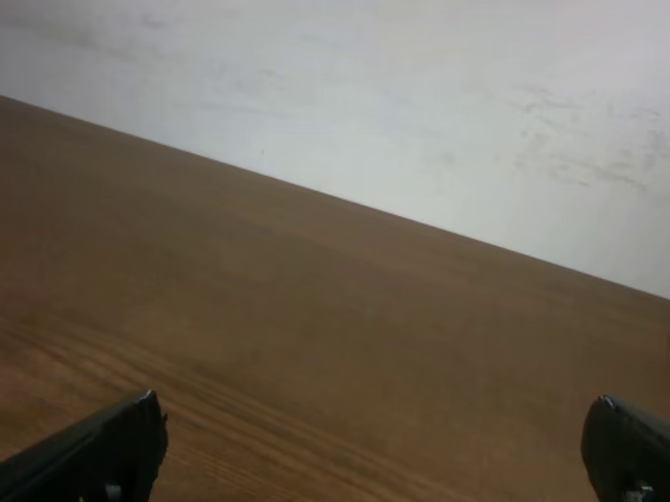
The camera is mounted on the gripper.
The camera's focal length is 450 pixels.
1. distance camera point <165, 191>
Its depth is about 0.588 meters.
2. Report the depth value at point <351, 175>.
0.643 meters, roughly.
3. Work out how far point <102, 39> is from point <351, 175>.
It's about 0.421 meters.
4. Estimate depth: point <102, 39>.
The camera is 0.693 meters from point <102, 39>.
